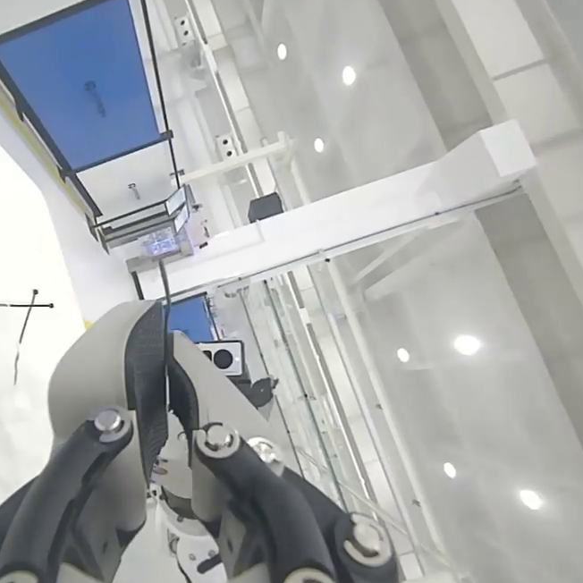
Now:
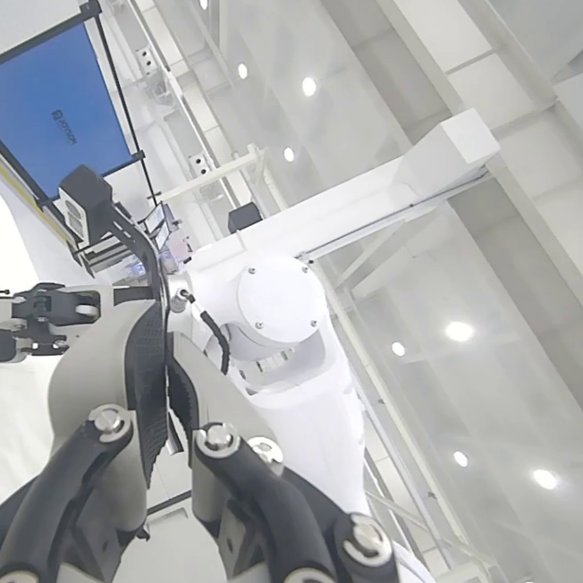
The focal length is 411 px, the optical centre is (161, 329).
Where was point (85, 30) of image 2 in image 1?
[127, 1]
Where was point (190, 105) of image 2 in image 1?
[224, 82]
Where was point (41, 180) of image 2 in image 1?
[66, 150]
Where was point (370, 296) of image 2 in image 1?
[382, 299]
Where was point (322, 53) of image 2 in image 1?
[366, 42]
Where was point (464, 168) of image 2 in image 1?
[497, 181]
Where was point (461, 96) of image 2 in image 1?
[505, 104]
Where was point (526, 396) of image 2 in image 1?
[524, 415]
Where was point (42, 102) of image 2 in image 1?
[76, 69]
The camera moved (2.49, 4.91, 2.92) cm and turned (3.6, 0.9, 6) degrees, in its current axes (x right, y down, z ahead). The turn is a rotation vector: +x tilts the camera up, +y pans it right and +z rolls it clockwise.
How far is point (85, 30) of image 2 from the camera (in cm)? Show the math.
In image 1: (127, 1)
Lens distortion: too large to triangulate
Estimated depth ~ 215.3 cm
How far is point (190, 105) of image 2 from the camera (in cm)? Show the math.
In image 1: (224, 82)
Lens distortion: small
Corrected for the turn = (224, 82) rotated by (-3.6, -0.9, -6) degrees = (191, 112)
Parallax in y = 112 - 105 = 7 px, too small to triangulate
Estimated depth ~ 502.3 cm
